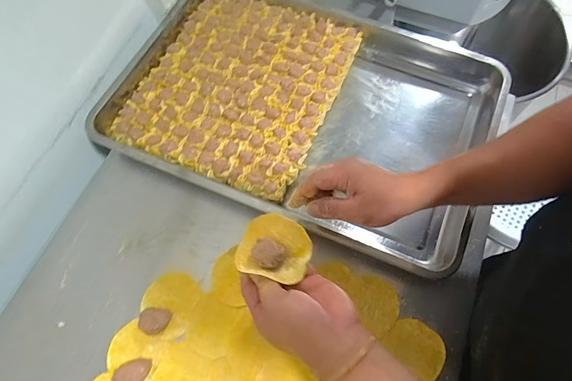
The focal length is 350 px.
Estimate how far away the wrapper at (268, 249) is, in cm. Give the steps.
Edge pixels: (241, 239), (311, 258)
Real size ~ 8.1 cm
Size in pixels = sqrt((311 - 241)**2 + (258 - 239)**2) = 73 px
Distance from the camera = focal length * real size / size in pixels = 350 * 8.1 / 73 = 38.8 cm
